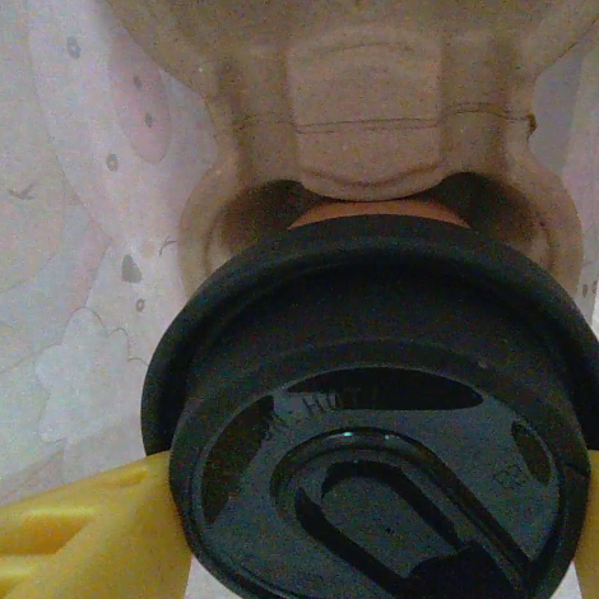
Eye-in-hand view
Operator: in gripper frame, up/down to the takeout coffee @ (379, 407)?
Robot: Target offset 1.1 inches up.
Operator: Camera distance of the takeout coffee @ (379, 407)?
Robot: I'd say 2.8 inches.
